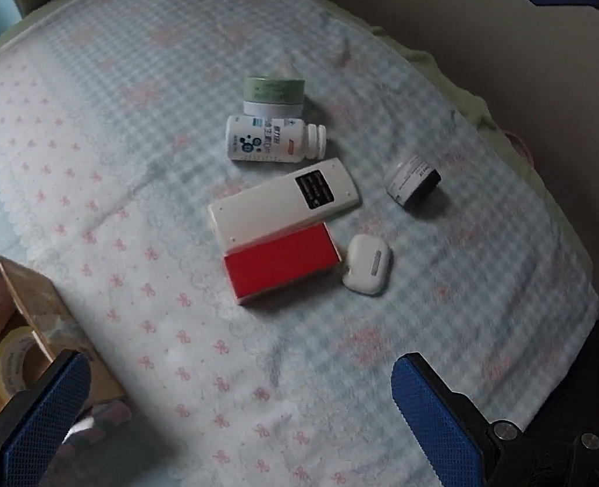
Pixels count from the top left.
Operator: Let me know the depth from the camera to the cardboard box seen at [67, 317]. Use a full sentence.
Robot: The photo places the cardboard box seen at [67, 317] at a depth of 30.4 centimeters.
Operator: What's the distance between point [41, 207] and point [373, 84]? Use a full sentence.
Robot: distance from point [41, 207] to point [373, 84] is roughly 45.0 centimeters
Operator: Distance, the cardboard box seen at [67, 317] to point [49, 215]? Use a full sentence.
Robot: The Euclidean distance from the cardboard box seen at [67, 317] to point [49, 215] measures 13.3 centimeters.
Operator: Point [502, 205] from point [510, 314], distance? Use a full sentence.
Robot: The direct distance between point [502, 205] and point [510, 314] works out to 13.5 centimeters.
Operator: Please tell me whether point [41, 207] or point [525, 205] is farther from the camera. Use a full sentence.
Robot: Of point [41, 207] and point [525, 205], the one sitting further away is point [525, 205].
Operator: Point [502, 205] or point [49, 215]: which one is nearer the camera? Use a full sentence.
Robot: For point [502, 205] versus point [49, 215], closer to the camera is point [49, 215].
